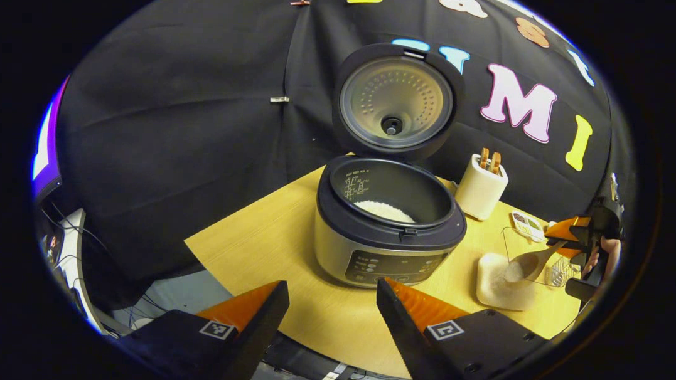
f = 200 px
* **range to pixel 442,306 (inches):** 3.5
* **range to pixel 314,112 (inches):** 36.1
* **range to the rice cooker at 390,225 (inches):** 8.8
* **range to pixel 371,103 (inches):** 12.7
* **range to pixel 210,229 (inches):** 14.3
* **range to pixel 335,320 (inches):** 9.3
